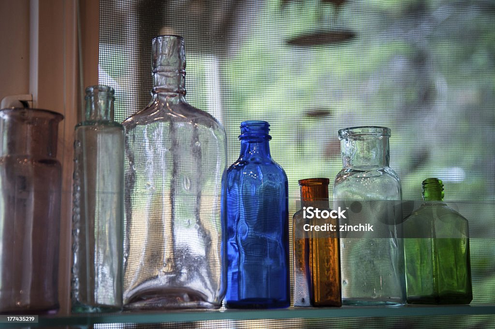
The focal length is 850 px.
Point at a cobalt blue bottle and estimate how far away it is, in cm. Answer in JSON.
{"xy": [255, 224], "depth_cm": 63.0}
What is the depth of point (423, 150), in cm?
78.8
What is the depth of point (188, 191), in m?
0.61
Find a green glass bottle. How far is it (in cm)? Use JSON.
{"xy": [436, 251], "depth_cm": 66.7}
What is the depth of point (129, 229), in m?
0.60
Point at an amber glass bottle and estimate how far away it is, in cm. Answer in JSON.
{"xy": [315, 249], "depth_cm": 63.9}
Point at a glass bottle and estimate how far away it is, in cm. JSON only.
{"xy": [172, 193], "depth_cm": 60.8}
